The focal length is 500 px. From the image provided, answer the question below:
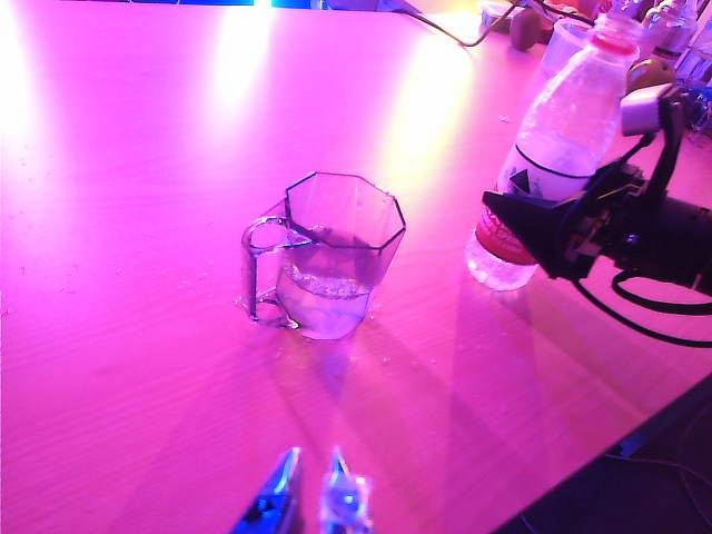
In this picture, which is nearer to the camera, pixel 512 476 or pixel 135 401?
pixel 135 401

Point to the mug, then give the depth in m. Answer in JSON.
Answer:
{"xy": [324, 259], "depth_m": 0.315}

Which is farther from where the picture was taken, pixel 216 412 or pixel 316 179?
pixel 316 179

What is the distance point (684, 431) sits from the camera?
50.10 inches

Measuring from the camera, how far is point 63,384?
312 mm

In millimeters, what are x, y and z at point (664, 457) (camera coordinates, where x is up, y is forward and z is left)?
(-448, 1199, -707)

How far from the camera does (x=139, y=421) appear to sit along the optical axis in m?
0.306

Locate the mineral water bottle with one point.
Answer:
(547, 156)

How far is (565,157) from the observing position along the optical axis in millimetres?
380

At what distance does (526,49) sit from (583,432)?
89.7cm

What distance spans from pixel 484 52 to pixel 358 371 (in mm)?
816

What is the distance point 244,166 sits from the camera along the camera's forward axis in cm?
52.1

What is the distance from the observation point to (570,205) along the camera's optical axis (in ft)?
1.184

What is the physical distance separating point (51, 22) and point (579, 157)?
0.670 meters

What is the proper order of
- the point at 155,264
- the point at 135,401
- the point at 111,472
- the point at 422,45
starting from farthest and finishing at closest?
1. the point at 422,45
2. the point at 155,264
3. the point at 135,401
4. the point at 111,472

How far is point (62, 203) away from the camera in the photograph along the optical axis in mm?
423

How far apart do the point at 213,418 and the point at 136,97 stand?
41.1cm

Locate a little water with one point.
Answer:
(324, 287)

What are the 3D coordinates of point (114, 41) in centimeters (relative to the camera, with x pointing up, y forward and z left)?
(29.1, 65.2, 32.3)

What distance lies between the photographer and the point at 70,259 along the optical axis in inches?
15.03
